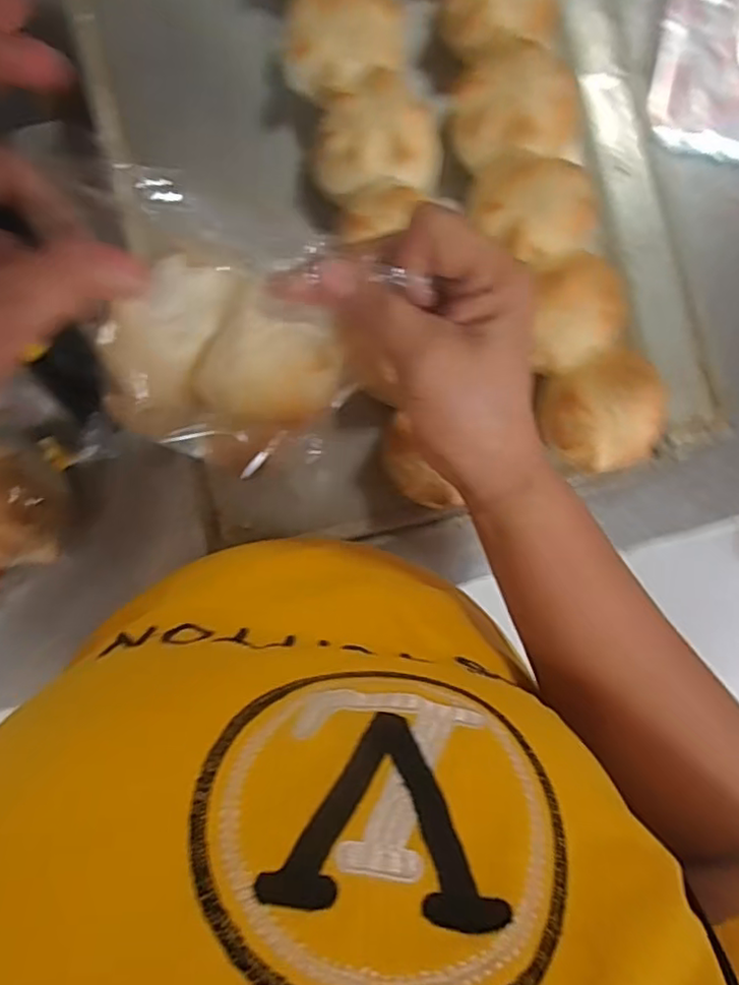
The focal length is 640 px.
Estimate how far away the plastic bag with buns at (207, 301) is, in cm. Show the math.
Edge pixels: (242, 208), (244, 477)
Real size ≈ 12.8 cm
Apparent size = √((244 − 242)² + (477 − 208)²) = 269 px
Distance = focal length × real size ÷ apparent size = 640 × 12.8 ÷ 269 = 30.5 cm
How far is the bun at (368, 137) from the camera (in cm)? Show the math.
Edge pixels: (311, 149), (441, 150)
Real size ≈ 8.6 cm
Apparent size = √((441 − 311)² + (150 − 149)²) = 130 px
Distance = focal length × real size ÷ apparent size = 640 × 8.6 ÷ 130 = 42.3 cm
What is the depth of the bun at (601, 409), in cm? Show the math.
Edge pixels: (535, 409), (667, 409)
Real size ≈ 8.8 cm
Apparent size = 667 − 535 = 132 px
Distance = focal length × real size ÷ apparent size = 640 × 8.8 ÷ 132 = 42.7 cm
